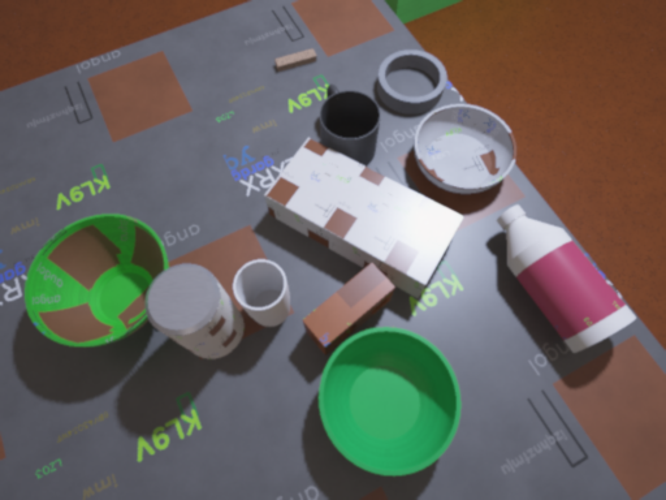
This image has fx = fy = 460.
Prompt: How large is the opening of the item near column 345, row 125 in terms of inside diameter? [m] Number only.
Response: 0.070

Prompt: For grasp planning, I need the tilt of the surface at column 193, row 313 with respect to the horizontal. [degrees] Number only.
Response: 0

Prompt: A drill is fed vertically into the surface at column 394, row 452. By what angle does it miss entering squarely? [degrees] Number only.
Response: 47

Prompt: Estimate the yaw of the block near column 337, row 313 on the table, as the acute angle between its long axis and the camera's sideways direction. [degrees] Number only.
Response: 41

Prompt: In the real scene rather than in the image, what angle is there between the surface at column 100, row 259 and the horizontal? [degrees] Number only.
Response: 54

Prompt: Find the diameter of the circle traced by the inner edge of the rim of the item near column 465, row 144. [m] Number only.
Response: 0.118

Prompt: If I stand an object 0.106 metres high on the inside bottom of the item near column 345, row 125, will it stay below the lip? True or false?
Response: False.

